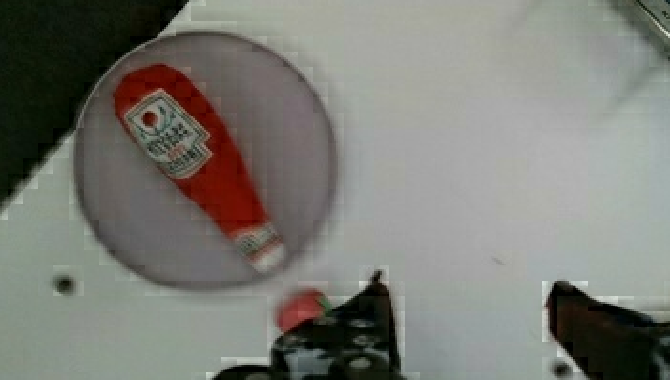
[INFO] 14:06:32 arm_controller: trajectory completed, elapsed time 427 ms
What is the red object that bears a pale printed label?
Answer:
A ketchup bottle
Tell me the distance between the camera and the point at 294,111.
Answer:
Somewhere near 45.5 centimeters.
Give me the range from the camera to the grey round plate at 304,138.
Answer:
Around 45.5 centimeters.
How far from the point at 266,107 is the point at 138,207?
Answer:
Best guess: 12.4 centimeters.
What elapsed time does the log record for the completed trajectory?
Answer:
427 ms
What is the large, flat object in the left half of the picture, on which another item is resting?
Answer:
It is a round grey plate.
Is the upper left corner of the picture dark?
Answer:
Yes, the upper left corner is dark.
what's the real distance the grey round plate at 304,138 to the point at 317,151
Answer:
1.5 centimeters
